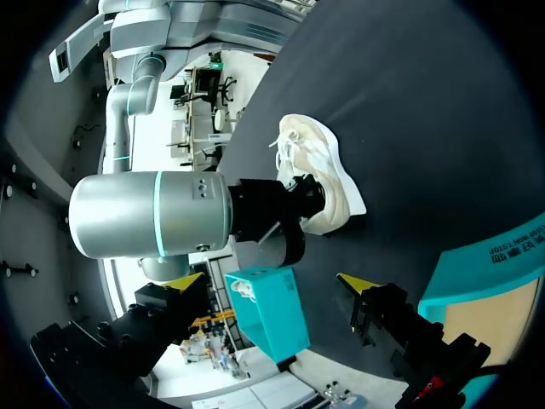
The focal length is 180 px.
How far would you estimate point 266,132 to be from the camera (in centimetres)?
56.5

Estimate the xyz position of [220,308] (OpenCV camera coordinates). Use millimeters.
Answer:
(-799, 1549, 2438)

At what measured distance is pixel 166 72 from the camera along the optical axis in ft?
1.693

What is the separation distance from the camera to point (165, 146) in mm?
3203

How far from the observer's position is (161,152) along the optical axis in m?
3.151

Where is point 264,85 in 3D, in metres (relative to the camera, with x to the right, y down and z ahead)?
(-0.024, -0.441, 0.534)

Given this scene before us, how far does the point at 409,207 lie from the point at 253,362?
10.413 ft

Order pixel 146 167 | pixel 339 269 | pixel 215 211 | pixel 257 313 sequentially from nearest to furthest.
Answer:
pixel 215 211 < pixel 339 269 < pixel 257 313 < pixel 146 167

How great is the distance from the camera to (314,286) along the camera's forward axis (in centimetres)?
44.5

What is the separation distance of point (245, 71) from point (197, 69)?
91.07 inches

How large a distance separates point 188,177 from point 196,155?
3.458 m

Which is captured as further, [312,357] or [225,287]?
[225,287]

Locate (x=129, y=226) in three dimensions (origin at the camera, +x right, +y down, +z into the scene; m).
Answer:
(-0.131, 0.016, 0.128)

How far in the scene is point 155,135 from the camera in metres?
3.150

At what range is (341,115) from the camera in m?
0.307

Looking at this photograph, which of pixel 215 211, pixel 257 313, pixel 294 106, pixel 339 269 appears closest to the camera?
pixel 215 211

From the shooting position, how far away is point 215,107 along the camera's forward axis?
3.931 metres

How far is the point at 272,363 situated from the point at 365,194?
129.04 inches

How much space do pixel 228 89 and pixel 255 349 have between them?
4.913 meters

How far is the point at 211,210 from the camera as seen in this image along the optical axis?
170mm

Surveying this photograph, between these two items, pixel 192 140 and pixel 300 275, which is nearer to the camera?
pixel 300 275

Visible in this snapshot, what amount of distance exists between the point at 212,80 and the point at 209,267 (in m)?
3.398
